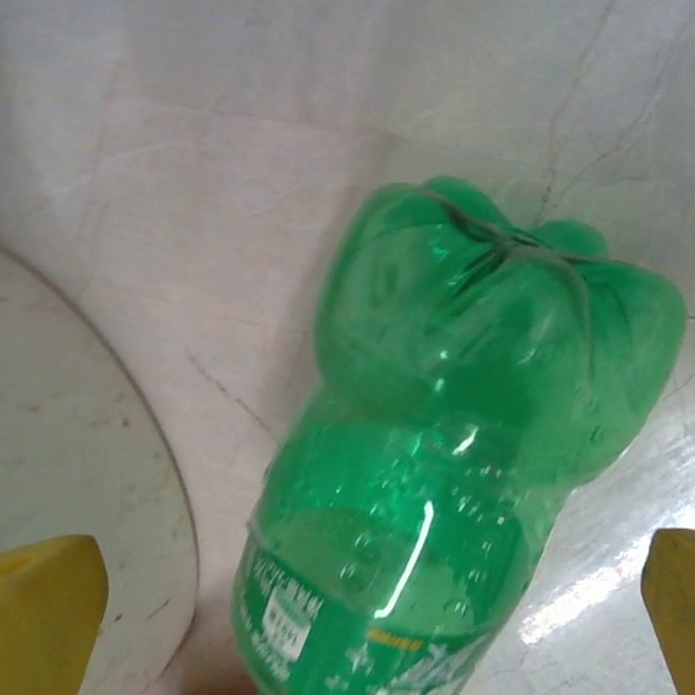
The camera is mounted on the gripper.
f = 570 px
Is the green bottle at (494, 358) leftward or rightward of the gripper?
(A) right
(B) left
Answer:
(A) right
